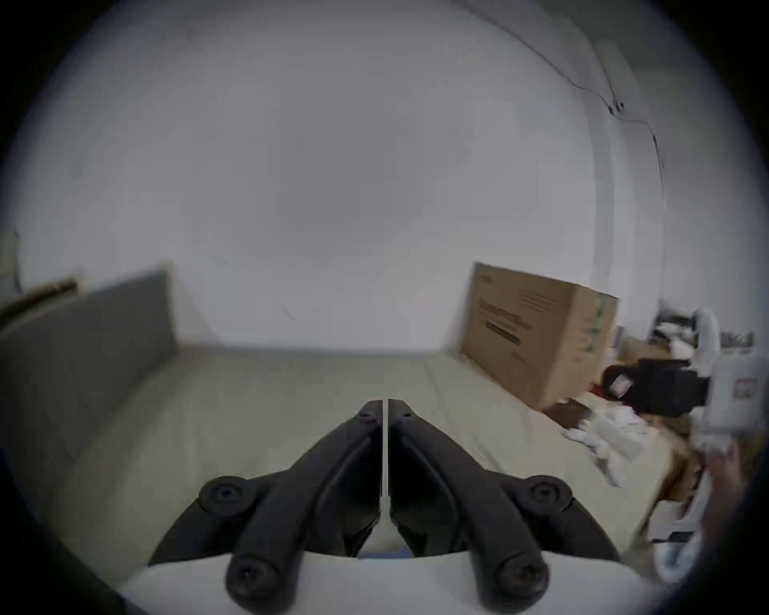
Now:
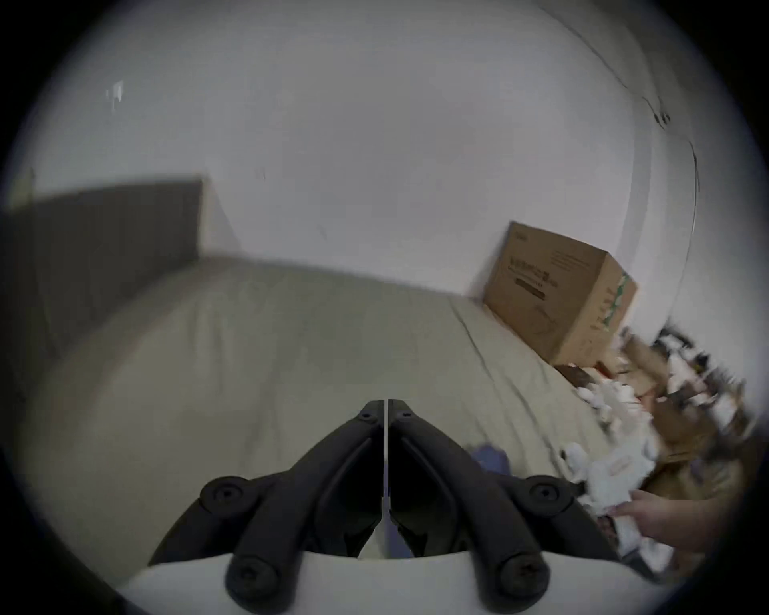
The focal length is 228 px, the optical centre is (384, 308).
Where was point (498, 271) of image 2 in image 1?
[471, 318]
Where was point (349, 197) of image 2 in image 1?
[307, 277]
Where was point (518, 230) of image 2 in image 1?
[483, 272]
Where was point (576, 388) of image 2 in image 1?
[566, 430]
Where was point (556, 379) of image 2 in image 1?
[538, 427]
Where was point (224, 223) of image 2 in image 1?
[196, 313]
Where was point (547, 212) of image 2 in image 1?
[512, 244]
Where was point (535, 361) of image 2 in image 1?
[515, 412]
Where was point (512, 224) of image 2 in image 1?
[476, 265]
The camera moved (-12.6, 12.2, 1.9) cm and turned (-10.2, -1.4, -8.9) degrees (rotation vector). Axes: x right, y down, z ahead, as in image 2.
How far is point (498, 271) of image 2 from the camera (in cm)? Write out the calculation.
Match in image 1: (471, 318)
Lens distortion: too large to triangulate
Depth ≈ 114.5 cm
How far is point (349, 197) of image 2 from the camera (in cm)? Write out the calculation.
Match in image 1: (307, 277)
Lens distortion: too large to triangulate
Depth ≈ 89.0 cm
